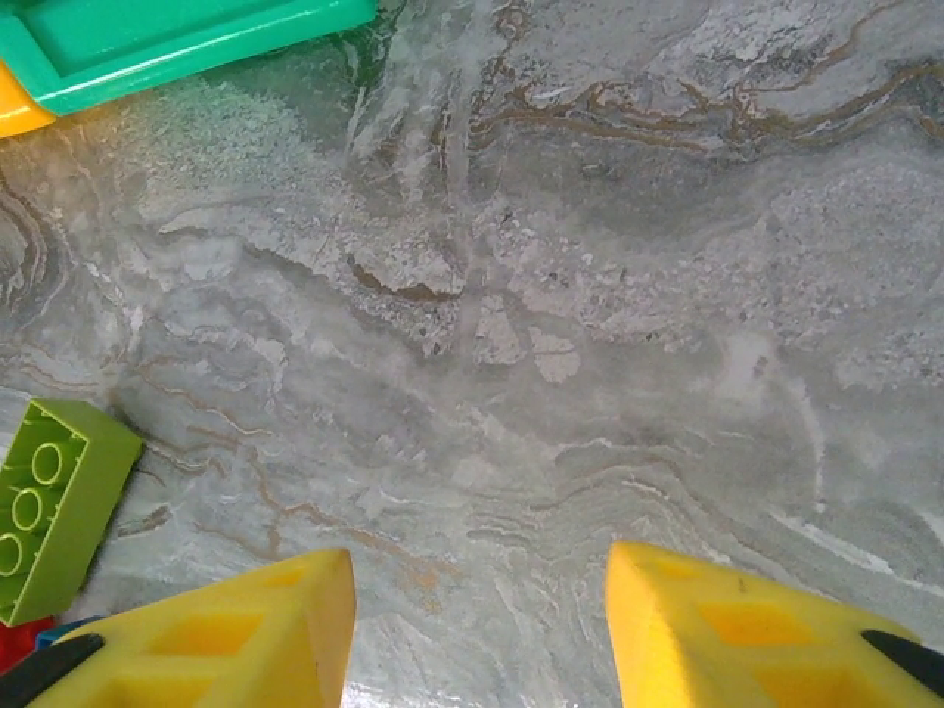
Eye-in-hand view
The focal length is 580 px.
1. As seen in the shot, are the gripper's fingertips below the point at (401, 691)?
no
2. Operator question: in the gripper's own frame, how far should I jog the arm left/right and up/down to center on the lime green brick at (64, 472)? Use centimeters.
13.0 to the left, then 3.9 down
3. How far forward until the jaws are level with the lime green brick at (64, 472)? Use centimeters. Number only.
7.9
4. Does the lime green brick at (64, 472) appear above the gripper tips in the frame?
yes
